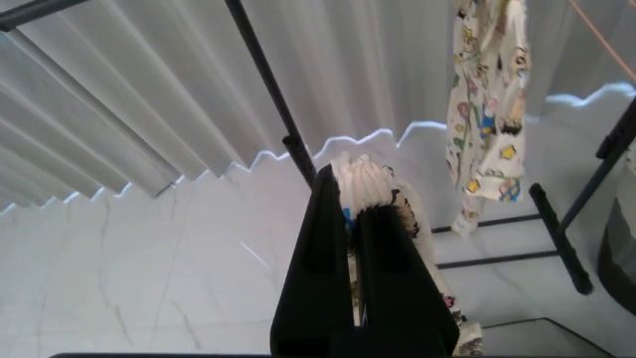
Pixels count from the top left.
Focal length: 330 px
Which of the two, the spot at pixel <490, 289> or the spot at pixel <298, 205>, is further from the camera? The spot at pixel <298, 205> sits farther back.
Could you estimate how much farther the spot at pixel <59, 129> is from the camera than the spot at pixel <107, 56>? The spot at pixel <59, 129> sits 0.7 ft further back.
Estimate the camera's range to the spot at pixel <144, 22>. That's 3.4 ft.
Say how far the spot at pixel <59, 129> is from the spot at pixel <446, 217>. 5.4 ft or so.
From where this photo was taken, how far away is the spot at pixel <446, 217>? It's roughly 4.1 ft from the lens.
